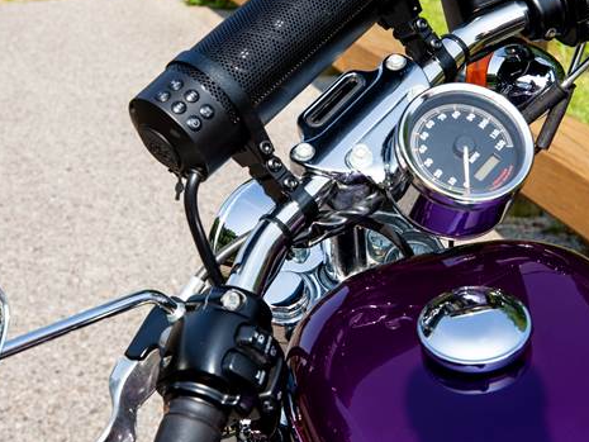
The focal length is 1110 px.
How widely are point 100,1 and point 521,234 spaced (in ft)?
14.5

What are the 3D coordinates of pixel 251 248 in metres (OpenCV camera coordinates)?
(-0.05, 0.03, 1.19)

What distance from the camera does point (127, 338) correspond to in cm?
348

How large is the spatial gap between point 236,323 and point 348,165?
0.94 ft

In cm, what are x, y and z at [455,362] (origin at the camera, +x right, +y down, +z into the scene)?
(16, 14, 110)

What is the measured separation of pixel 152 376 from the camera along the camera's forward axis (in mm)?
1117

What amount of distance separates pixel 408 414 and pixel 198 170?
33 cm

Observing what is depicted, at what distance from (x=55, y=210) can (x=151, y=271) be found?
2.33 feet

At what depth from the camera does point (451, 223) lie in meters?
1.24

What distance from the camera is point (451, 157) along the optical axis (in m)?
1.23

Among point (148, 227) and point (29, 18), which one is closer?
point (148, 227)

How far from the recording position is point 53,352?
3.43m

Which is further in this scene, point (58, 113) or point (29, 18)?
point (29, 18)

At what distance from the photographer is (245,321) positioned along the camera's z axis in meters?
1.04

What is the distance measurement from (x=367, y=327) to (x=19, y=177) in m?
3.75

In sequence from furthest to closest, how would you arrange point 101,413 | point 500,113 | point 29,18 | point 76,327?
1. point 29,18
2. point 101,413
3. point 500,113
4. point 76,327

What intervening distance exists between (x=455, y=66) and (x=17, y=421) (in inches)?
85.2

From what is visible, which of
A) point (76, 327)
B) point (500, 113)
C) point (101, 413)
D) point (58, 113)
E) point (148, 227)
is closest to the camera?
point (76, 327)

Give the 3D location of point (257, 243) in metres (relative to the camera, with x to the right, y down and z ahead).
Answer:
(-0.04, 0.02, 1.19)

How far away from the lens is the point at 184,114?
109 centimetres

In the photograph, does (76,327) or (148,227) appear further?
(148,227)

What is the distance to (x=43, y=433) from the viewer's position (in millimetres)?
3056

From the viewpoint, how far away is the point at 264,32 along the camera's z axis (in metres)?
1.18
